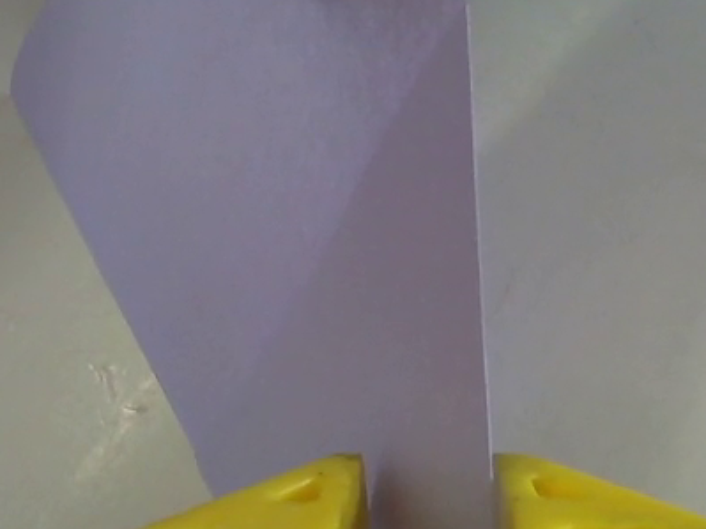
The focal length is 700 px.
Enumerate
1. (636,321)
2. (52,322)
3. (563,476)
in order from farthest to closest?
(52,322) > (636,321) > (563,476)

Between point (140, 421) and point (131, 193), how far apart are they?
0.149ft

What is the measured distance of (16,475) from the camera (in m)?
0.146

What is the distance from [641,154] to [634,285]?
0.083 ft

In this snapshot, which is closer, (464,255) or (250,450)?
(464,255)

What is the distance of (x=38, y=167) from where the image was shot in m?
0.165

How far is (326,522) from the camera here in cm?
7.4

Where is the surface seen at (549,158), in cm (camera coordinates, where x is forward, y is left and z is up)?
(13.1, -3.8, 2.0)

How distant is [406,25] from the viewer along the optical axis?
0.091 meters

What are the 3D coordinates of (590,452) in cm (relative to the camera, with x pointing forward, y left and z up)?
(11.6, -4.0, -3.2)

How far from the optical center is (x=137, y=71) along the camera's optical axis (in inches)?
5.56

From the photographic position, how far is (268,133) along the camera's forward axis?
0.379 feet

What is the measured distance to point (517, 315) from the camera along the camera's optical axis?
12.5 centimetres

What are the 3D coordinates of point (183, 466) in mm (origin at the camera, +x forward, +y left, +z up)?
(137, 32, -38)

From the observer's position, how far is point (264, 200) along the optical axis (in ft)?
0.391

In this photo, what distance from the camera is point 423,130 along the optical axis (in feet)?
0.300

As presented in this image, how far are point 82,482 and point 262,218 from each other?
0.066m

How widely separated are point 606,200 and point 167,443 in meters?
0.095

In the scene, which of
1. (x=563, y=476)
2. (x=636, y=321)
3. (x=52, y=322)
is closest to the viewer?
(x=563, y=476)

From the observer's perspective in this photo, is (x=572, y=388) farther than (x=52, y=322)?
No

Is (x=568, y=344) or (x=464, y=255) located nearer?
(x=464, y=255)

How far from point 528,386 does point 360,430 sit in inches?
1.25
